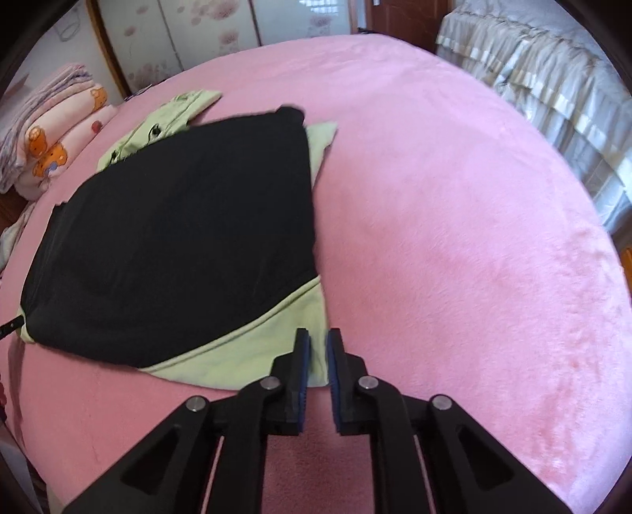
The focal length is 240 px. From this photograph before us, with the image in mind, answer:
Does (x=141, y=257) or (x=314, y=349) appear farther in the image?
(x=141, y=257)

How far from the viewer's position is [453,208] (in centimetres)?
15.9

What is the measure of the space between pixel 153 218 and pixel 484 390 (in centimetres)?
28.9

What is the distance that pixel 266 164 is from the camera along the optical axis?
194 millimetres

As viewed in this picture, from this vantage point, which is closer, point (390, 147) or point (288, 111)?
point (390, 147)

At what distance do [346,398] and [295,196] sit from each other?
144mm

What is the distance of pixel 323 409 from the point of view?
11.1 centimetres

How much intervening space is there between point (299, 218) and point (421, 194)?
0.316 feet

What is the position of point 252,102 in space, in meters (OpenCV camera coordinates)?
(-0.102, -0.273, 0.311)

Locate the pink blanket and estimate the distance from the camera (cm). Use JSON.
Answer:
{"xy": [454, 237], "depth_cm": 14.8}

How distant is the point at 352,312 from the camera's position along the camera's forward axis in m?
0.136

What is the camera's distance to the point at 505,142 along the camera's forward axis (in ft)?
0.652

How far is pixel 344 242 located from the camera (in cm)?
15.7

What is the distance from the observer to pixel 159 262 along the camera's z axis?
0.537 ft

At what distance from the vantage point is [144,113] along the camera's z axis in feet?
1.717

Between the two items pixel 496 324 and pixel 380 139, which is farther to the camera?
pixel 380 139

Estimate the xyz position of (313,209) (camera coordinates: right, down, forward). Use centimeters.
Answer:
(-0.2, -4.4, 16.7)

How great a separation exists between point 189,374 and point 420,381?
13.5 centimetres
